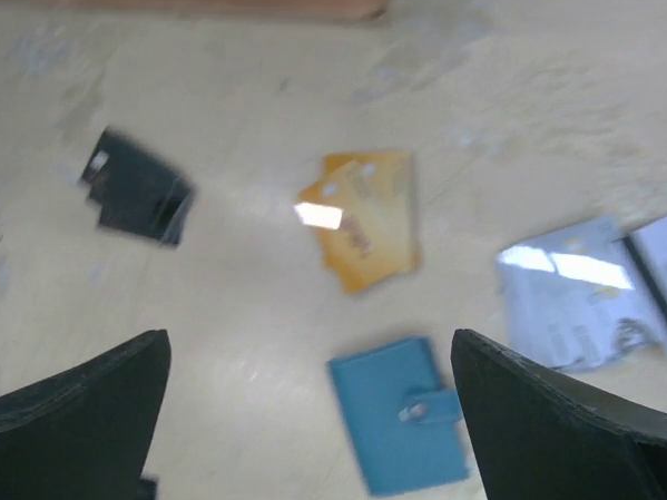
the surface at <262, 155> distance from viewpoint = 15.0 inches
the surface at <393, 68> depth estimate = 14.0 inches
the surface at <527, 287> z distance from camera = 12.8 inches
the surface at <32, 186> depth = 17.1 inches
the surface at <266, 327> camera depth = 15.0 inches
